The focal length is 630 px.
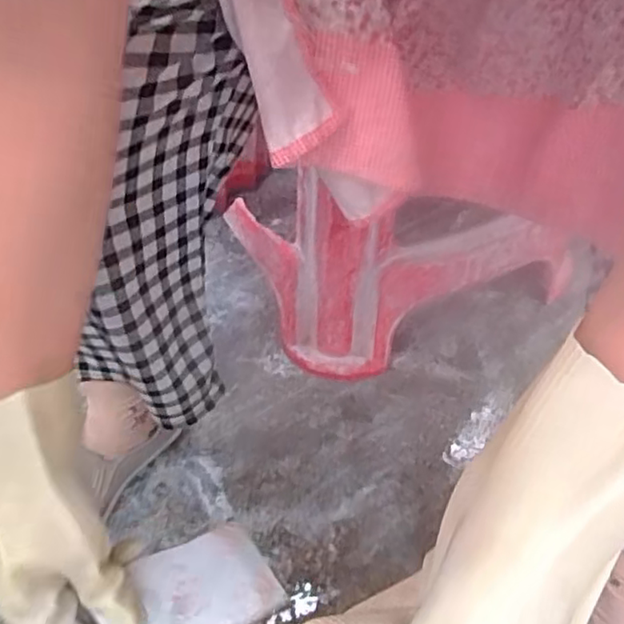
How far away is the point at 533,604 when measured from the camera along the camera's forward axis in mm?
199

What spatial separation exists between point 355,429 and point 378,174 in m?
0.34

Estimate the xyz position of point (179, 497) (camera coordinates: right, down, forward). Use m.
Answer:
(-0.129, 0.181, 0.617)

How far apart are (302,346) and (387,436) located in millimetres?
142

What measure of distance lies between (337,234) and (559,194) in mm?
272

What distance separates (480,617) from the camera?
19.9cm

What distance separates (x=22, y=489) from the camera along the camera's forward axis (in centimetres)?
30.9

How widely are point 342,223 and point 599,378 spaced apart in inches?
16.29

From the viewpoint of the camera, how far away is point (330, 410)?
0.68 meters

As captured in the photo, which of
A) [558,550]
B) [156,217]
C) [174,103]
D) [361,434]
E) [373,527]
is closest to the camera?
[558,550]

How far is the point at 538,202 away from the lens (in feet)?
1.23

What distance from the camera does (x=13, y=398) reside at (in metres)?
0.29

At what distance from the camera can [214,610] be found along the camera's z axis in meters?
0.37

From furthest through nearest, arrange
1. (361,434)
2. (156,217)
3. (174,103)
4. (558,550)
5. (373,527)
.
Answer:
1. (361,434)
2. (373,527)
3. (156,217)
4. (174,103)
5. (558,550)

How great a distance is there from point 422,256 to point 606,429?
439 millimetres

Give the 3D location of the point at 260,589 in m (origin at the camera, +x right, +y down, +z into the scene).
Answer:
(-0.032, 0.171, 0.386)

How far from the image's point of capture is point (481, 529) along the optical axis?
0.21 m

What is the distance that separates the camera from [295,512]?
0.60 meters

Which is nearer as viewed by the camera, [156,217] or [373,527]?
[156,217]

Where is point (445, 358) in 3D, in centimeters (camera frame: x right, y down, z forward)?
(15.6, 5.4, 72.9)

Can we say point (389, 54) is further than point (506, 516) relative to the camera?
Yes

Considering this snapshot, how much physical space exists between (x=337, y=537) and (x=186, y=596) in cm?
24.4
